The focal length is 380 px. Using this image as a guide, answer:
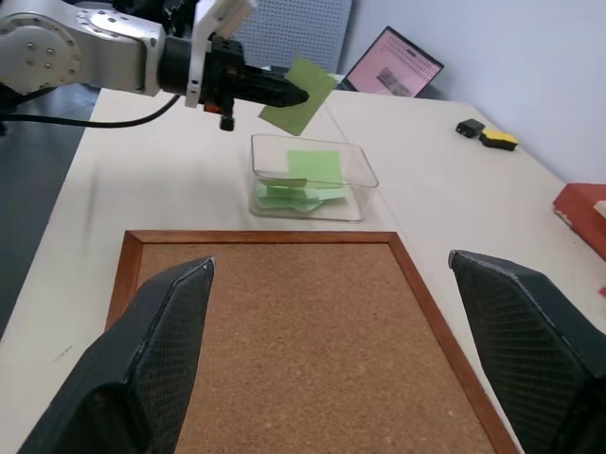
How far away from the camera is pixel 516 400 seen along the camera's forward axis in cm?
7.4

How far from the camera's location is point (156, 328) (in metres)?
0.065

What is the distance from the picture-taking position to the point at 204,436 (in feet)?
0.798

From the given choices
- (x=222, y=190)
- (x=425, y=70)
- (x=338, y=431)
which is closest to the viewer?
(x=338, y=431)

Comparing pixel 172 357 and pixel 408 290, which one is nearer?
pixel 172 357

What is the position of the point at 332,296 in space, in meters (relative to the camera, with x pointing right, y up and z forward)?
(0.033, -0.066, 0.354)

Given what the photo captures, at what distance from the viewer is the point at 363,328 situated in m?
0.330

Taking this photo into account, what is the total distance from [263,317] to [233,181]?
0.211 m

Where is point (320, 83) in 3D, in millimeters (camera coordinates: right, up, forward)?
(21, 136, 350)

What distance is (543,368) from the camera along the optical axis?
6.5cm

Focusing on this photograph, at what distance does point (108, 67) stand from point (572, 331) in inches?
13.04

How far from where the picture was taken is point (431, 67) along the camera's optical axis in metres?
1.015

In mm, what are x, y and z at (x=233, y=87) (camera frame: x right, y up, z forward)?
(-55, 120, 320)

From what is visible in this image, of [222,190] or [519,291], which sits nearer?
[519,291]

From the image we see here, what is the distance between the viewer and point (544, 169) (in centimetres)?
70.2

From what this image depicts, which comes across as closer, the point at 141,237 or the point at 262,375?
the point at 262,375

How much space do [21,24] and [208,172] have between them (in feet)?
0.813

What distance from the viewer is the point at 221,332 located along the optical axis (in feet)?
1.006

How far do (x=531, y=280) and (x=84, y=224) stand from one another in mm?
397

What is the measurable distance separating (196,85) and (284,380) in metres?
0.247

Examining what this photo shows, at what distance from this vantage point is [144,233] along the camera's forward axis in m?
0.368

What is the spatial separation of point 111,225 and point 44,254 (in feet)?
0.211

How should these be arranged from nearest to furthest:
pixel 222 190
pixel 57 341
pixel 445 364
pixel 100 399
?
pixel 100 399 → pixel 57 341 → pixel 445 364 → pixel 222 190
